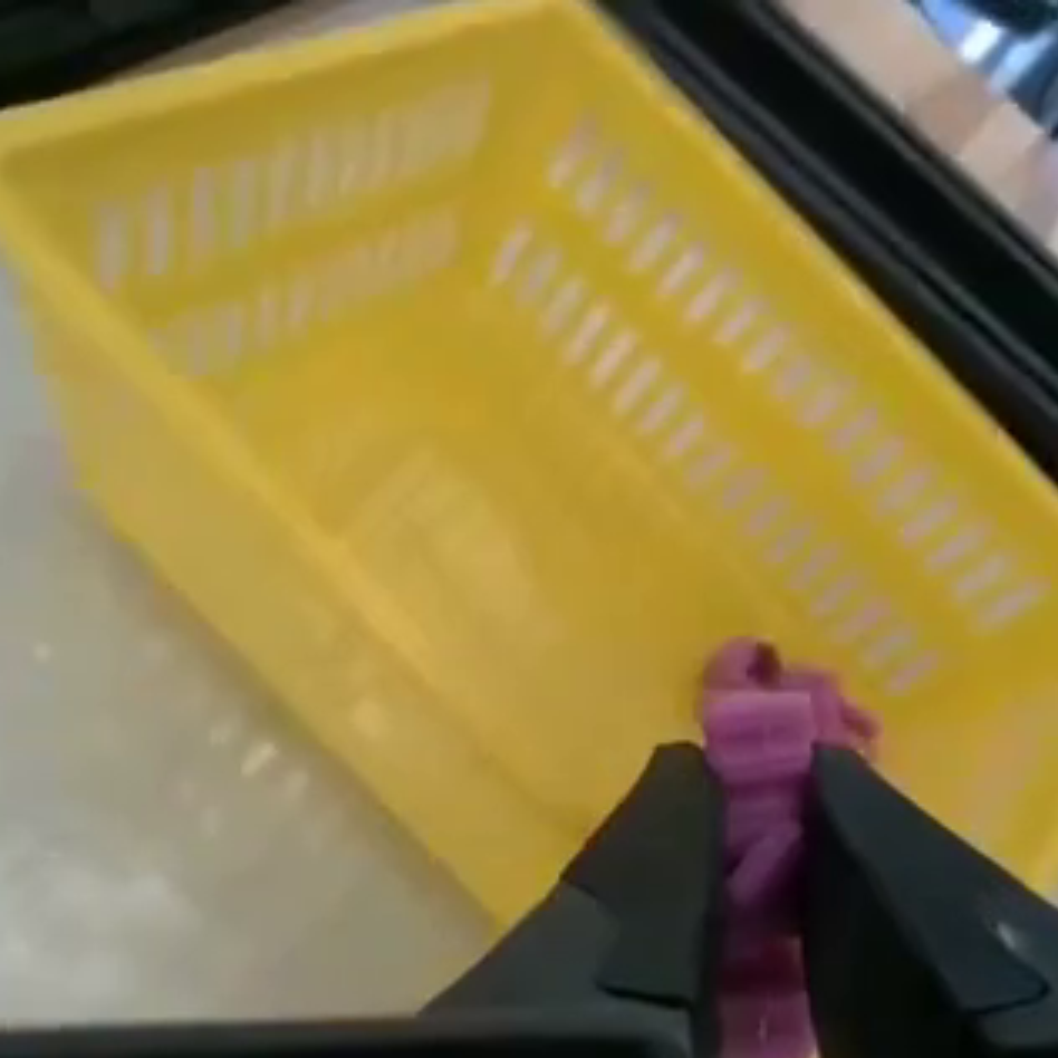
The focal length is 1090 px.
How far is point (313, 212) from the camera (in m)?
0.17
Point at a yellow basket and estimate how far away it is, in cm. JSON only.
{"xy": [554, 440], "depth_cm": 20.9}
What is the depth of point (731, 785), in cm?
9.8
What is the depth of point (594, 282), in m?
0.20
